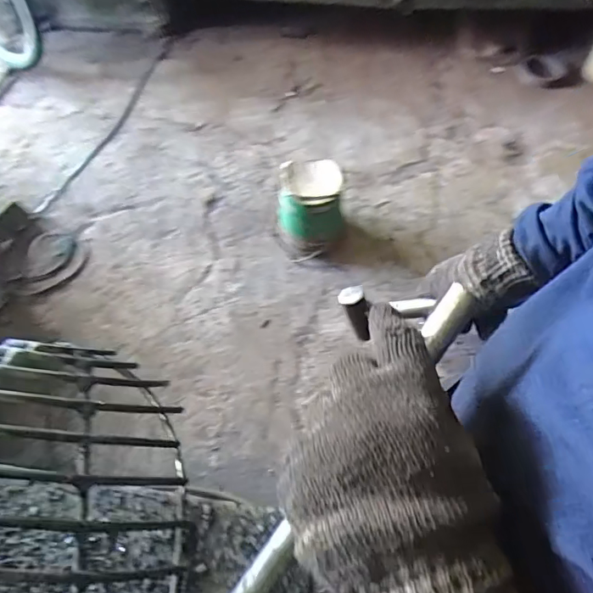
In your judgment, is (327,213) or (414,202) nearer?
(327,213)

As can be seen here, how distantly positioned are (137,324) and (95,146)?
28.49 inches

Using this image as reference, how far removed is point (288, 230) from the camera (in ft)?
4.720

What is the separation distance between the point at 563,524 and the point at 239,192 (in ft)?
5.099

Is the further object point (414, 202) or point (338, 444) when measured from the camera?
point (414, 202)

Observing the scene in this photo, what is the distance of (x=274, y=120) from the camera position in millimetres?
1806

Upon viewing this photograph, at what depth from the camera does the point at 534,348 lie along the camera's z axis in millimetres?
280

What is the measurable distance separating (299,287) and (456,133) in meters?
0.864

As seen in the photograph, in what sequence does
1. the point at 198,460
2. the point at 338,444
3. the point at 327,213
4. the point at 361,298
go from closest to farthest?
the point at 338,444
the point at 361,298
the point at 198,460
the point at 327,213

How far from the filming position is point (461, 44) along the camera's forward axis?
1.935 meters

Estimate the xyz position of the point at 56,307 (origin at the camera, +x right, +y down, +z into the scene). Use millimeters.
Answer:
(-666, 31, 1398)

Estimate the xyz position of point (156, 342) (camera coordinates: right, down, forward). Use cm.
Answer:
(-38.5, 12.6, 138.8)

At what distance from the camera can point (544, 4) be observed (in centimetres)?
183.4

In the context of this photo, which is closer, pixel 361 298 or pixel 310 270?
pixel 361 298

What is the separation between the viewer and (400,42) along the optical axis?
6.539 feet

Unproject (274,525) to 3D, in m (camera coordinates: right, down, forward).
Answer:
(-0.014, 0.141, 0.310)

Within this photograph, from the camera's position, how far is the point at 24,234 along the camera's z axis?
1.521 meters

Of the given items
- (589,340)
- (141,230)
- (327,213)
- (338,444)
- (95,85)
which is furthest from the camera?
(95,85)

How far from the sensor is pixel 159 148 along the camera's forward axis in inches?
70.45

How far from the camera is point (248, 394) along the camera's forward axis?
1.305 m

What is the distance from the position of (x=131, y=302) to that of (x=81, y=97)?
0.947 m

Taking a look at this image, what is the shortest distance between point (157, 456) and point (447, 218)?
3.656ft
